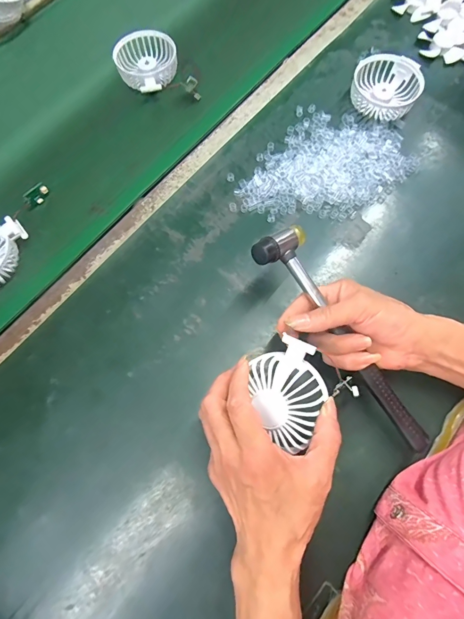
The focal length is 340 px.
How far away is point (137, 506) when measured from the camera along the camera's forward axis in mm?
328

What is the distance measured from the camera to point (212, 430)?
278 millimetres

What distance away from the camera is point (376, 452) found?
33.8 centimetres

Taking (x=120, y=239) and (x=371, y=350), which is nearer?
(x=371, y=350)

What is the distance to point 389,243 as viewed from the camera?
0.411 m

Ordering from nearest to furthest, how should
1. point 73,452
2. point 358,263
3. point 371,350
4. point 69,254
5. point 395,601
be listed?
point 395,601, point 371,350, point 73,452, point 358,263, point 69,254

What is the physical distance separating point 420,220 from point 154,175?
0.363 metres

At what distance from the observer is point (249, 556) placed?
0.846 feet

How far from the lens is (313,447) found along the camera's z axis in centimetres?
26.4

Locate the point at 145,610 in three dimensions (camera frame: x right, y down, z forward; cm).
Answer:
(-7.6, 26.5, 30.2)

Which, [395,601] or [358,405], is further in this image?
[358,405]

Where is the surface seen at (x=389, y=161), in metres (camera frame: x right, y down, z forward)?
(0.200, -0.188, 0.436)

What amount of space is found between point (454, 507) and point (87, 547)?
0.314 meters

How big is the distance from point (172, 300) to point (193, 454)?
16.5 cm

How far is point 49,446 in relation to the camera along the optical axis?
344 millimetres

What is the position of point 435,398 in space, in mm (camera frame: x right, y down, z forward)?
(210, 92, 354)

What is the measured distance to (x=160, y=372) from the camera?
0.367 meters

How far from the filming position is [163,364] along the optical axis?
0.370 metres

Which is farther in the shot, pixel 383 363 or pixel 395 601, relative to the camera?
pixel 383 363

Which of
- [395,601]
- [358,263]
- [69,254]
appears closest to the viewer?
[395,601]

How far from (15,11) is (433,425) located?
2.742 ft

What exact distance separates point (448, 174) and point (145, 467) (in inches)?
19.63

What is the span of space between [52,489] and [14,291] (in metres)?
0.227
